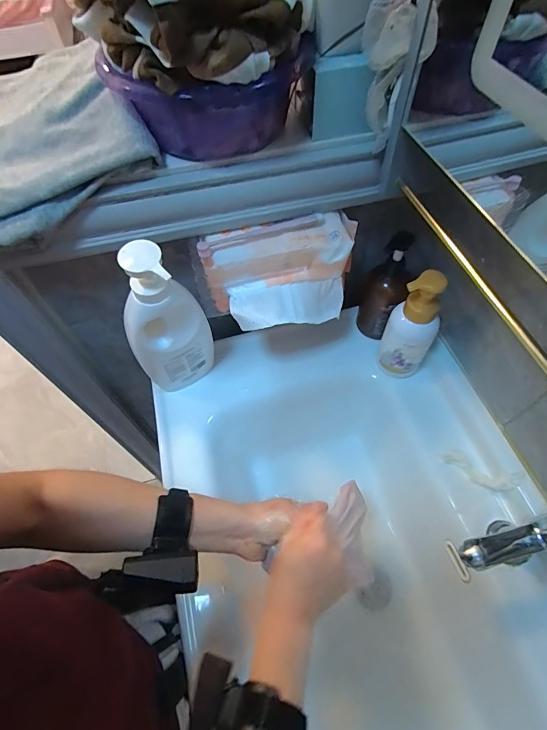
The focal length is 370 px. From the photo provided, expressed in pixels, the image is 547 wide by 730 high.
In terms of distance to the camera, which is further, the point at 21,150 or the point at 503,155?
the point at 503,155

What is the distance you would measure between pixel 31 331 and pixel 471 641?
0.867 m

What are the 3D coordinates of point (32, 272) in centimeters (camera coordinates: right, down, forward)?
(-33.8, -13.0, 53.0)

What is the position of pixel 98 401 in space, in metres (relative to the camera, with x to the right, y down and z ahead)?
(-0.372, 0.077, 0.803)

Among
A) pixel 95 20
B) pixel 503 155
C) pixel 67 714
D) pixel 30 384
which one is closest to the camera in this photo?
pixel 67 714

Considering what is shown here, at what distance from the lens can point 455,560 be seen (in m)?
0.538

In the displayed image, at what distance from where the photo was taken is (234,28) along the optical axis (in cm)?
33.5

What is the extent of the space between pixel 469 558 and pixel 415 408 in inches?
11.10

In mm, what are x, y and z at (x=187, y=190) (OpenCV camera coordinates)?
(-109, -224, 480)

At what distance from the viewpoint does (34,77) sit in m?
0.494

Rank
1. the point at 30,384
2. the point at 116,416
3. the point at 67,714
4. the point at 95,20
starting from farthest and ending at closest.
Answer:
the point at 30,384 → the point at 116,416 → the point at 95,20 → the point at 67,714

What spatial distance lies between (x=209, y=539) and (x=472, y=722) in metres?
0.493

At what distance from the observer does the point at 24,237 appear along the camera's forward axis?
44.3 cm

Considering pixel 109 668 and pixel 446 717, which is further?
pixel 446 717

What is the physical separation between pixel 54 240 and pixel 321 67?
0.381 metres

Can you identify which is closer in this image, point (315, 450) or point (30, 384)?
point (315, 450)

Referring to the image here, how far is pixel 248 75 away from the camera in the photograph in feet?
1.195

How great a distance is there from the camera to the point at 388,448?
67.3cm

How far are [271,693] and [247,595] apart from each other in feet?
0.652

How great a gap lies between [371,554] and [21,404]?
1614 millimetres

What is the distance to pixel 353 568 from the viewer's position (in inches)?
18.32

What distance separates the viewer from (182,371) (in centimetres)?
60.3

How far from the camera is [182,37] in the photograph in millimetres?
320
